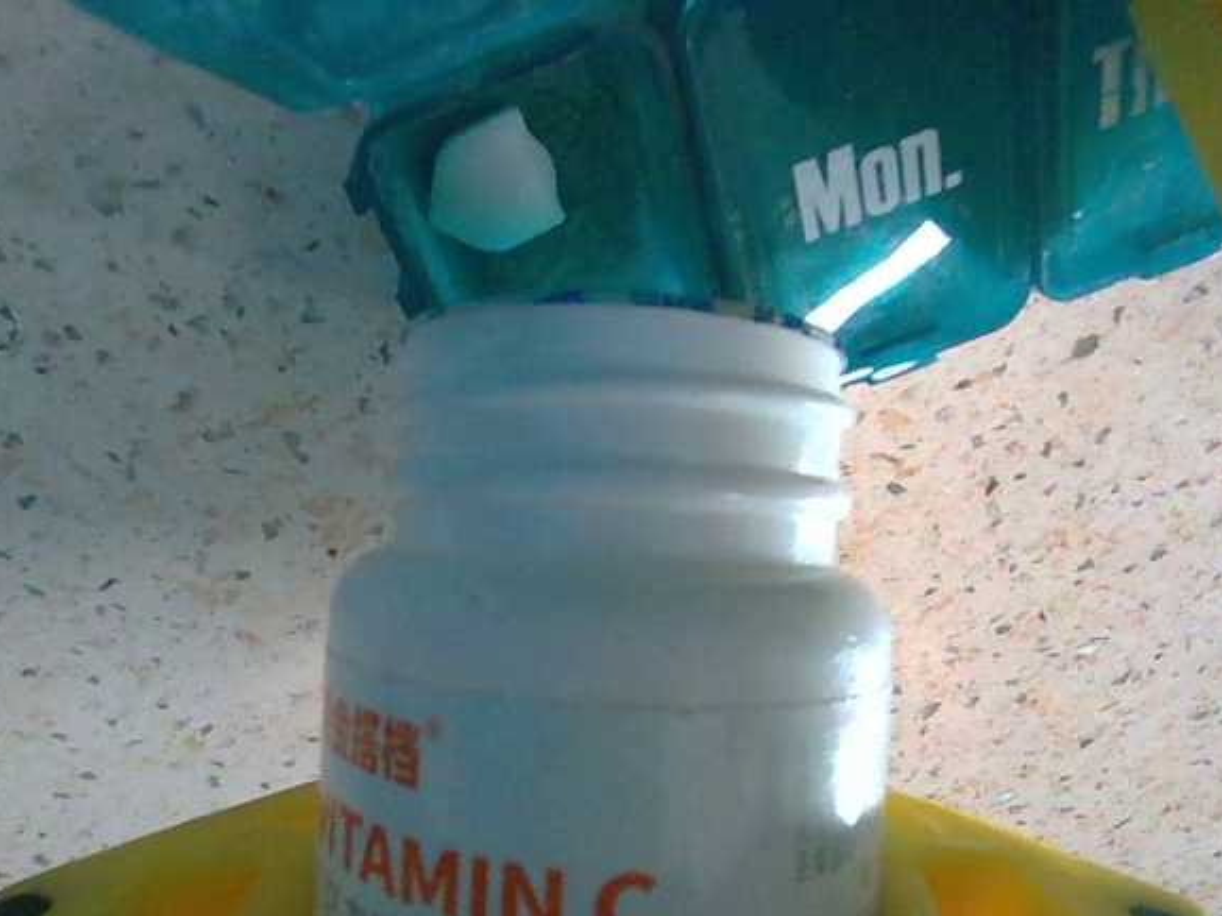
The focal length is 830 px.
Query: With scissors working up from the picture's bottom, which of the white bottle near (611, 702) or the white pill near (496, 179) do they reach first?
Result: The white bottle.
Query: In image coordinates where y increases downward, which object has the smaller y value: the white bottle near (611, 702) or the white pill near (496, 179)?
Result: The white pill.
Query: A rangefinder aimed at the white bottle near (611, 702) accidentally measured the white pill near (496, 179) instead. Is the resulting reading for the white bottle near (611, 702) too low or too high?
Result: Too high.
